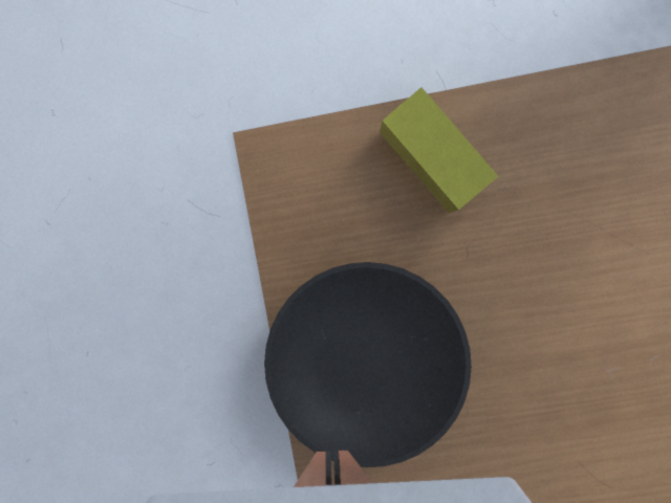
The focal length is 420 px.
How far must I translate sideways so my jaws align with the block (cm)? 5.7cm right
Where is the bowl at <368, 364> left-right relative to the gripper fingers, and how far (cm)? 2.3cm right
Before approaching the surface at <373, 327>, how far must I move horizontally and vertically to be lined up (cm)? 2.6cm right / 1.7cm up
teleop check: sideways distance from claw to the surface at <49, 450> (cm)? 17.3cm left
